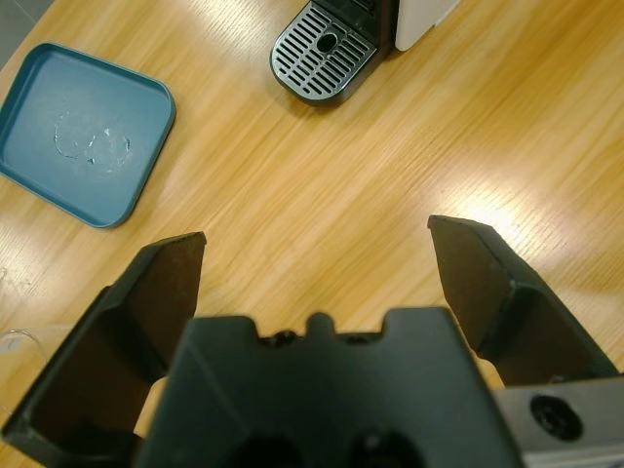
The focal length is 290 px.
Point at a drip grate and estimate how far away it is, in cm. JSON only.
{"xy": [324, 55], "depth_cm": 26.1}
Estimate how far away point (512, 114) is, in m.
0.254
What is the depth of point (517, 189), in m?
0.250
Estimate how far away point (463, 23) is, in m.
0.266
